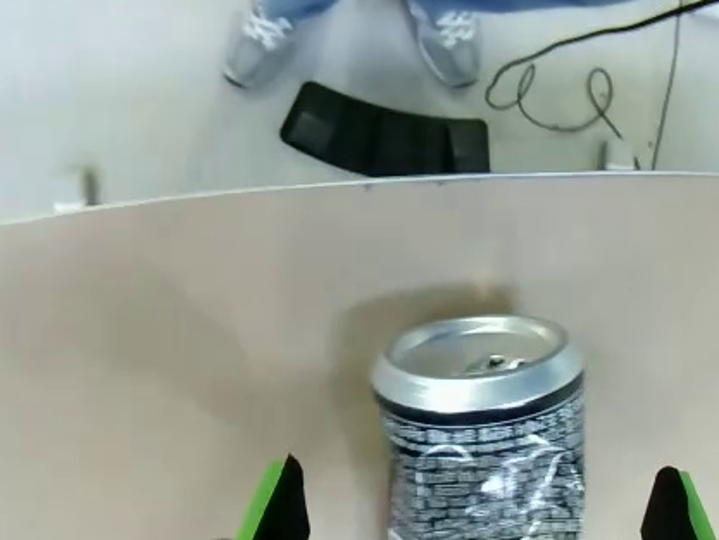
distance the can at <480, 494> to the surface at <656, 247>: 3.9 inches.
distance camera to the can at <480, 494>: 5.2 inches.
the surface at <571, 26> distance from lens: 38.1 inches.
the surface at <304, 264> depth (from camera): 6.2 inches.
